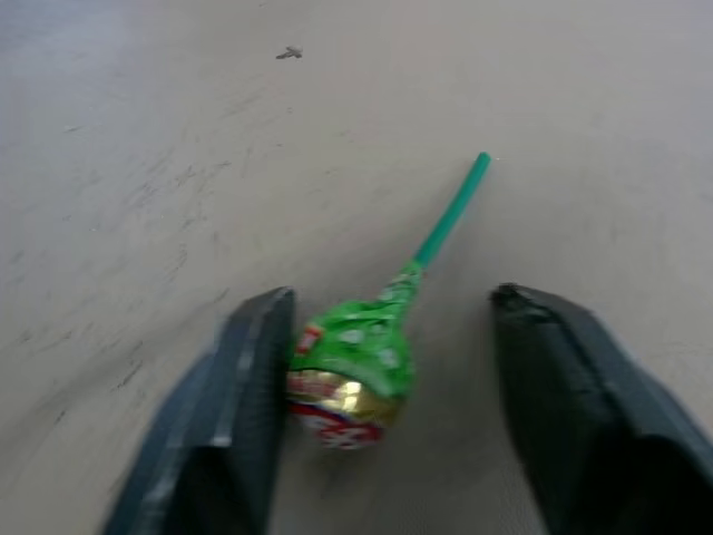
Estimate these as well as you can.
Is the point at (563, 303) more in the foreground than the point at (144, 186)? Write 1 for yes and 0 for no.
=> 1
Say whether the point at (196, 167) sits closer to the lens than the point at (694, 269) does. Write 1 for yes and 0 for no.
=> 0
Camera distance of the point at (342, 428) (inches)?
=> roughly 3.1 inches
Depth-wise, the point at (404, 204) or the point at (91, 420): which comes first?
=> the point at (91, 420)
